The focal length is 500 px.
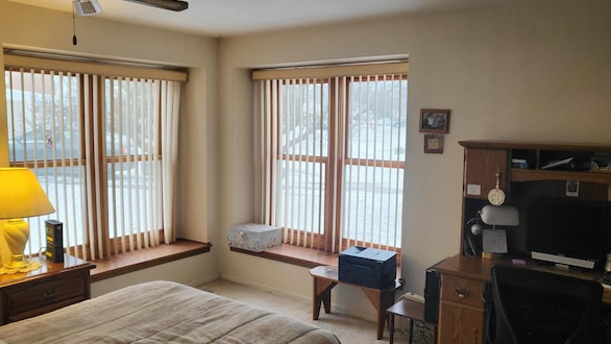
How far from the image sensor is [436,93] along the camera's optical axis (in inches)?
146

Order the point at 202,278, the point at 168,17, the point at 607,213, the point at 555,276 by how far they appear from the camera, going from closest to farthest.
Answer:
the point at 555,276 → the point at 607,213 → the point at 168,17 → the point at 202,278

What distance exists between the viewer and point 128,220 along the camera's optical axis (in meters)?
4.63

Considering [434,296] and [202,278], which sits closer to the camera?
[434,296]

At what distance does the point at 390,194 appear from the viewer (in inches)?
168

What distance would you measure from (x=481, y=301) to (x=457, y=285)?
162mm

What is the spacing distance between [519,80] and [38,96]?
139 inches

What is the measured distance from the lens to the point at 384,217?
170 inches

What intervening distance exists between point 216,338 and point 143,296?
0.70 metres

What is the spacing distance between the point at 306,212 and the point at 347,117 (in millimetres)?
1003

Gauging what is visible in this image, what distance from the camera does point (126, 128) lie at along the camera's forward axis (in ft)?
14.8

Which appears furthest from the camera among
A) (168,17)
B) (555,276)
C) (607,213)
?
(168,17)

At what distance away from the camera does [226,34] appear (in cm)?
467

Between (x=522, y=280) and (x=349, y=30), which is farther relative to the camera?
(x=349, y=30)

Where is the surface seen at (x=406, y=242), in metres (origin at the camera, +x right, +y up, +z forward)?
(0.79, -0.55, 3.93)

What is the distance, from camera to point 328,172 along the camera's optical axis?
4603mm

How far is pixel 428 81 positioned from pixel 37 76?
117 inches

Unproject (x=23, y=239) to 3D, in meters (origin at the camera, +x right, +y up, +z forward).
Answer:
(-1.85, -0.44, 3.29)

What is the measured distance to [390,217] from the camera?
4.28m

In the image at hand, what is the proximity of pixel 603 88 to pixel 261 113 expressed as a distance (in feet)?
9.82

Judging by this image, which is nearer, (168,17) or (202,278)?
(168,17)

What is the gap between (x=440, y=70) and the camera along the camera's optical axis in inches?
144

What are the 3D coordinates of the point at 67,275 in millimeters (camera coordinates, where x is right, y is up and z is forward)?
(-1589, -692, 3342)
